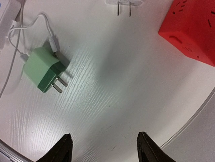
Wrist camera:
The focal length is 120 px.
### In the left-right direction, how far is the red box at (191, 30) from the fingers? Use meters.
Right 0.072 m.

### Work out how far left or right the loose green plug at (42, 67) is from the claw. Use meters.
Left 0.076 m.

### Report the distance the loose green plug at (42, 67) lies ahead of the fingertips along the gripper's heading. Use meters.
About 0.061 m.

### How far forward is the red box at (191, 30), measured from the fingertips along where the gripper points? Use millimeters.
About 20 mm.

